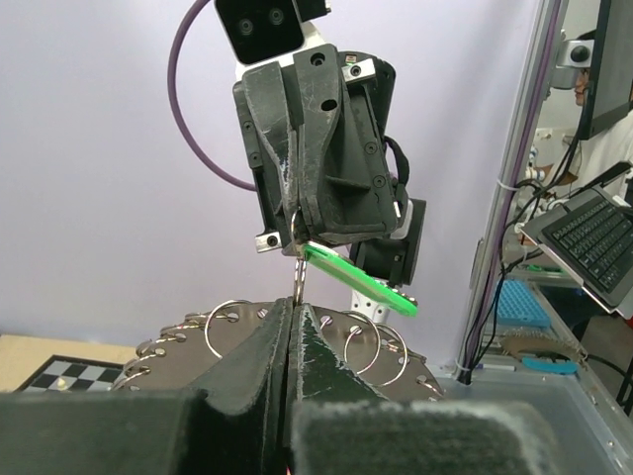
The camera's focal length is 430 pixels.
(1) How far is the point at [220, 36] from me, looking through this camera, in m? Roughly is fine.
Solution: around 0.69 m
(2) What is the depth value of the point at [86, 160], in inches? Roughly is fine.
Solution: around 31 in
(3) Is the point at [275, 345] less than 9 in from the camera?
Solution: yep
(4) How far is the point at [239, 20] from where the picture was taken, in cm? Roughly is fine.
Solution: around 23 cm
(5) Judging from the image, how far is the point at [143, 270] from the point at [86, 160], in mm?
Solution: around 239 mm
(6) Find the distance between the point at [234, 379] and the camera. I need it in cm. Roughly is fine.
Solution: around 8 cm
